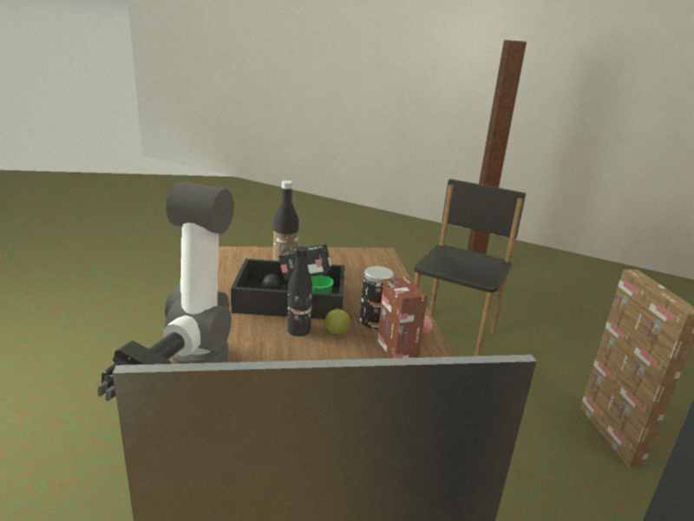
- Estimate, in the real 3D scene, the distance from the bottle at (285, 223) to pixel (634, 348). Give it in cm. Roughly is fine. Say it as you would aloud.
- one hundred fifty-three centimetres
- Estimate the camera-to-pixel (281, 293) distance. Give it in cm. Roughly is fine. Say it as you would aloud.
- one hundred thirty-eight centimetres
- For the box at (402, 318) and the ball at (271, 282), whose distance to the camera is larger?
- the ball
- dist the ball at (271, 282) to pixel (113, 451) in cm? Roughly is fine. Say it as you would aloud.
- one hundred twelve centimetres
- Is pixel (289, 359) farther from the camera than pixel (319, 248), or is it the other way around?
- pixel (319, 248)
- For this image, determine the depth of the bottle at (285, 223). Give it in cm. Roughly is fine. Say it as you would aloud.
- one hundred fifty-four centimetres
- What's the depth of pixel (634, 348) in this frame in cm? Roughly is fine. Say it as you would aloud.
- two hundred ten centimetres
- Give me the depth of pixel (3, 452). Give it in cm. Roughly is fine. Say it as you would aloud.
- one hundred ninety-eight centimetres
